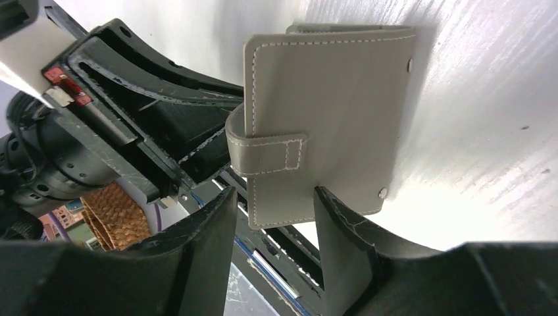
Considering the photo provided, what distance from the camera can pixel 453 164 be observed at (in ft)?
0.47

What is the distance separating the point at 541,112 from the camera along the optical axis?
11.2 centimetres

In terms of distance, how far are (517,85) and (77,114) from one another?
0.20 m

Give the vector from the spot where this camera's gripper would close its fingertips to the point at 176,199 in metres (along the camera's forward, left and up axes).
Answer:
(0.029, 0.062, -0.008)

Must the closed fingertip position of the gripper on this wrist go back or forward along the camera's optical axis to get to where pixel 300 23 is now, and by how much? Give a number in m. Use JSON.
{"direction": "forward", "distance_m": 0.021}

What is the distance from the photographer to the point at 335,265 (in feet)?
0.30

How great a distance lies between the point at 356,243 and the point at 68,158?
0.558 ft

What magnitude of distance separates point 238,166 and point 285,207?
1.52 inches

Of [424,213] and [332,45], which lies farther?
[424,213]

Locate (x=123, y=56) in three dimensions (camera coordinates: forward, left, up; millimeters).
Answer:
(161, 88, 58)

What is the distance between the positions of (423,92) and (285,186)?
0.08 metres

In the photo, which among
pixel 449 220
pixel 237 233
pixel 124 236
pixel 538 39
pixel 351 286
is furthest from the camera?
pixel 124 236

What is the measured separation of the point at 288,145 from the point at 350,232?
62mm

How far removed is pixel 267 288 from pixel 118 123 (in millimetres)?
274

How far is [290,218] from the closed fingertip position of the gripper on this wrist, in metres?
0.02

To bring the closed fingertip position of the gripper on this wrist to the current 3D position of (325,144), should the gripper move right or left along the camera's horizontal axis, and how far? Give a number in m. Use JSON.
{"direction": "right", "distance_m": 0.026}

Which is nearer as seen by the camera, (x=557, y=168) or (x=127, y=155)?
(x=557, y=168)

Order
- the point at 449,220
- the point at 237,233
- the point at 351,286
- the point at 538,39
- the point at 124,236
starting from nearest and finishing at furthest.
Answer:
the point at 351,286 → the point at 538,39 → the point at 449,220 → the point at 237,233 → the point at 124,236

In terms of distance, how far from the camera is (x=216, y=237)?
96 mm

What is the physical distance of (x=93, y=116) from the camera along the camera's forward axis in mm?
145

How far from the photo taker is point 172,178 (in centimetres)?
17.9

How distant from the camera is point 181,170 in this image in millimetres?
177

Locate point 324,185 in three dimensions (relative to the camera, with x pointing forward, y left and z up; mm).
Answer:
(157, -26, -14)

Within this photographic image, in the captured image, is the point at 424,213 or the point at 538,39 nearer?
the point at 538,39

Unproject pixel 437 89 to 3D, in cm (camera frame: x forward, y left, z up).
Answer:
(13.5, -7.6, 3.3)

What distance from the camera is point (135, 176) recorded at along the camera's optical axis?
0.16 metres

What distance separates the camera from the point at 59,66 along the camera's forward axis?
129 mm
